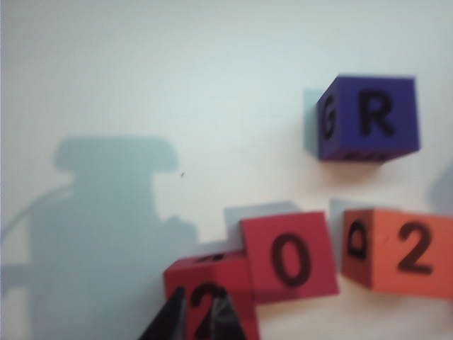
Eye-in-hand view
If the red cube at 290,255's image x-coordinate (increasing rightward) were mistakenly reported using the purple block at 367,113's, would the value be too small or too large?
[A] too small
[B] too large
[B] too large
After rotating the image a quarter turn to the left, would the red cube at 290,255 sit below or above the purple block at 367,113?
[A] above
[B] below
[B] below
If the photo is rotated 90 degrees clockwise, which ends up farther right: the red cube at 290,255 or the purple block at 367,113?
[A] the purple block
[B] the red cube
[A] the purple block
